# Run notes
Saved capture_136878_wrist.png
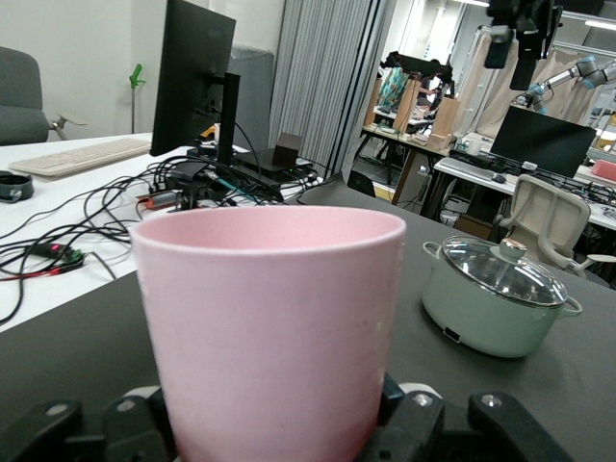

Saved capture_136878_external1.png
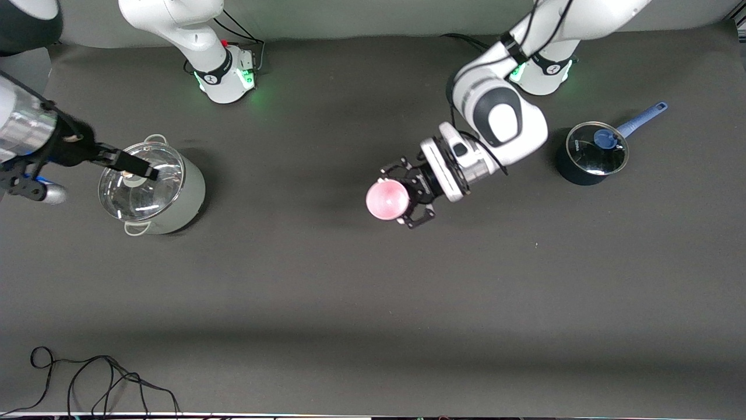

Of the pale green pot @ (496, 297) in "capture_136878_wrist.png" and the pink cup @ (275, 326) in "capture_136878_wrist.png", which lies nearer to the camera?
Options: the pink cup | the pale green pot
the pink cup

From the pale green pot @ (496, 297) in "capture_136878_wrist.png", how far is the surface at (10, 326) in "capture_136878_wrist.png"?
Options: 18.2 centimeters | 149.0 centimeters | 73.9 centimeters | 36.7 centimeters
73.9 centimeters

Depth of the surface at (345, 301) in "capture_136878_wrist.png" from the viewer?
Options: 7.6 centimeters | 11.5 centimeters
7.6 centimeters

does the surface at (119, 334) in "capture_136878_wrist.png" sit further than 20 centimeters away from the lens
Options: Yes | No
Yes

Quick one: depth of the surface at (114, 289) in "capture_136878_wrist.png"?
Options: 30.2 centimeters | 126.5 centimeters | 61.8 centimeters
61.8 centimeters

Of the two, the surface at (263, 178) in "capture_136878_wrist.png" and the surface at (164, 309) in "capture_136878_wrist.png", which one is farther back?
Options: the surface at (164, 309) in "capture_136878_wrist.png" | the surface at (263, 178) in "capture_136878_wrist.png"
the surface at (263, 178) in "capture_136878_wrist.png"

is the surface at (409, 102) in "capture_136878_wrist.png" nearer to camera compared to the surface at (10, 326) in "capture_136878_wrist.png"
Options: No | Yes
No

